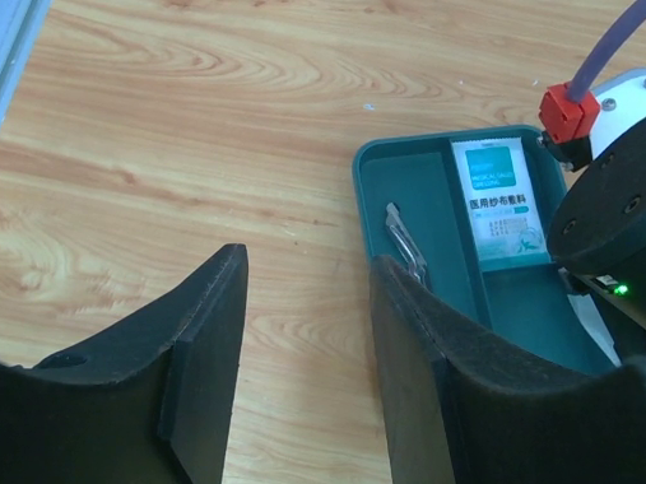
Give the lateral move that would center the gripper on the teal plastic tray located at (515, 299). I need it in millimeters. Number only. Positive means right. 150
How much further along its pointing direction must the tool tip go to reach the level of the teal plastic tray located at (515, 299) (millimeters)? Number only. 122
